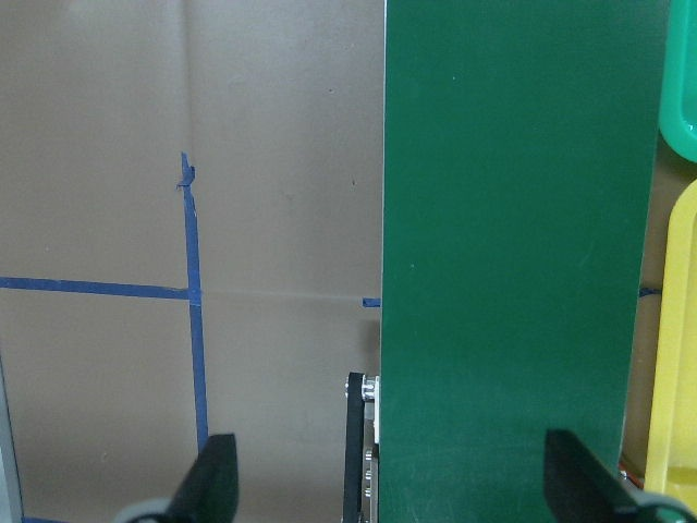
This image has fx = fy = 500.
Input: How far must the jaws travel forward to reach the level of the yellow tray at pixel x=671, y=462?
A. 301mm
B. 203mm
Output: B
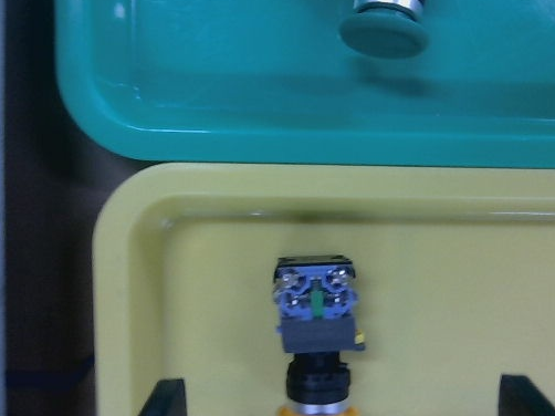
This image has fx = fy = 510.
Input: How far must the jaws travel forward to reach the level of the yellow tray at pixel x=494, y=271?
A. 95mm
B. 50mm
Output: A
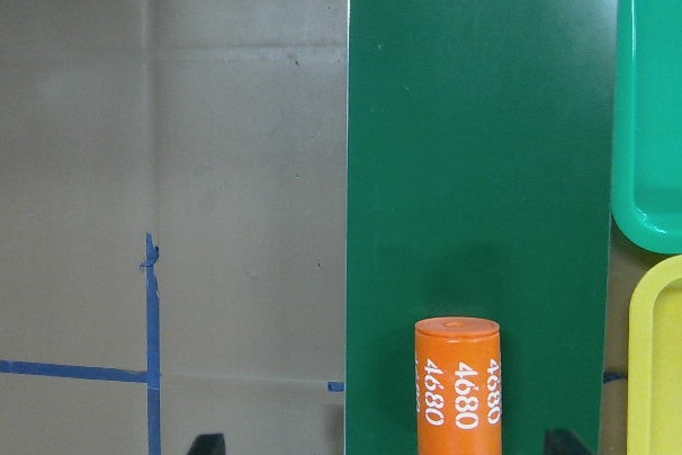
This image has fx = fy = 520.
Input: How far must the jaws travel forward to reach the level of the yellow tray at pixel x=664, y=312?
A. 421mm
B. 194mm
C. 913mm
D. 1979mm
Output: B
